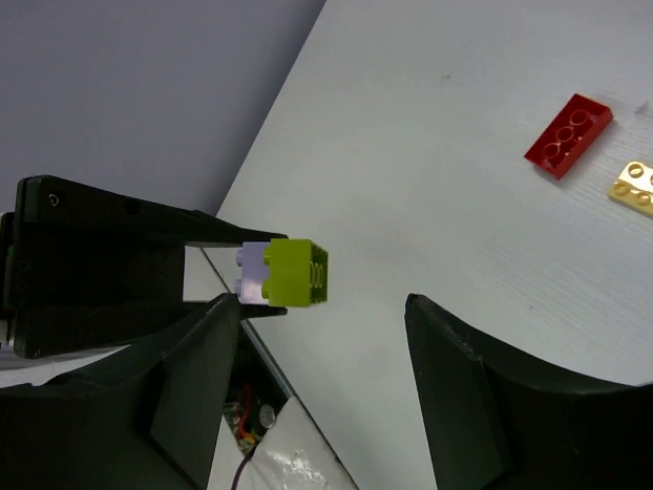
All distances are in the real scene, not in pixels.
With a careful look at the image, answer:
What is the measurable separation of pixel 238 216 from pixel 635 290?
0.54m

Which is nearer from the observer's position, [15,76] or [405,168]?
[405,168]

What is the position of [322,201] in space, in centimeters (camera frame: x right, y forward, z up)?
(-0.5, 55.5, 5.8)

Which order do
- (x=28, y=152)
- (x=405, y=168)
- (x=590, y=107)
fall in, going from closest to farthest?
1. (x=590, y=107)
2. (x=405, y=168)
3. (x=28, y=152)

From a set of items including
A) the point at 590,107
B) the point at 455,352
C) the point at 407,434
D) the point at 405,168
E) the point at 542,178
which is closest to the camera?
the point at 455,352

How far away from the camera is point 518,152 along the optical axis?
1.273 feet

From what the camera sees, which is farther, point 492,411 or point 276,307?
point 276,307

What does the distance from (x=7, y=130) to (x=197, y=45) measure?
0.919ft

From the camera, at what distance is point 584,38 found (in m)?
0.37

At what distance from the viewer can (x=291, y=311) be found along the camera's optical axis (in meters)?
0.56

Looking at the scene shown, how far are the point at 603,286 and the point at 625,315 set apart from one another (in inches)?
0.99

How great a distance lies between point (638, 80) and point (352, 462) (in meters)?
0.45

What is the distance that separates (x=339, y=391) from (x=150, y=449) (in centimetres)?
42.5

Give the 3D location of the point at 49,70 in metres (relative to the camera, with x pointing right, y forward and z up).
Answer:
(-0.357, 0.522, 0.225)

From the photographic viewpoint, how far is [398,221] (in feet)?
1.53

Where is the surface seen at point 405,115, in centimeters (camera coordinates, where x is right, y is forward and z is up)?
(9.3, 48.6, 15.2)

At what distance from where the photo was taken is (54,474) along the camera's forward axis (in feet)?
0.18

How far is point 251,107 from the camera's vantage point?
0.70 metres

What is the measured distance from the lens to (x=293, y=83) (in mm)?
652

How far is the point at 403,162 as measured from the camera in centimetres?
47.6

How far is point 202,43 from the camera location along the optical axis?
60.4cm

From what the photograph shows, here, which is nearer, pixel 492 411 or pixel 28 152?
pixel 492 411

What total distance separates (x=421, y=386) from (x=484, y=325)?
28.2 cm
